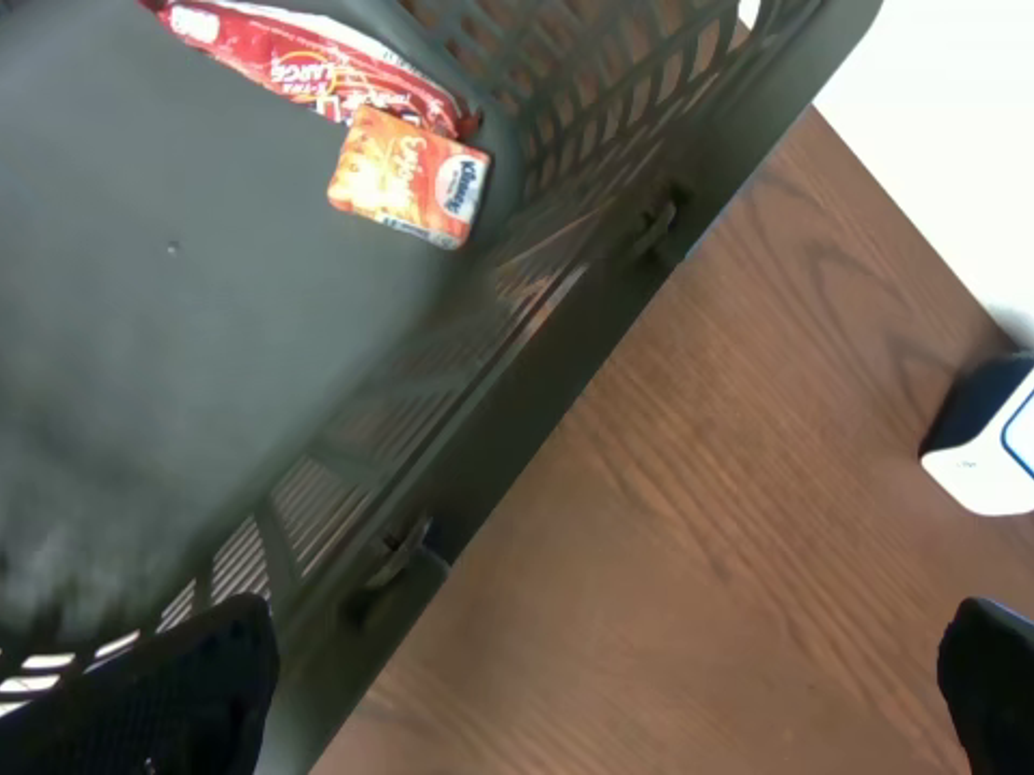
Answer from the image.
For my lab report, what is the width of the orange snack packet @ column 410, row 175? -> Around 7.2 centimeters across.
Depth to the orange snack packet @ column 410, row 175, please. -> It's about 36.5 centimeters away.
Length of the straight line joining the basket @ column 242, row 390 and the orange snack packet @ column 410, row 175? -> The distance is about 14.0 centimeters.
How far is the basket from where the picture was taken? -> Estimated at 35.5 centimeters.
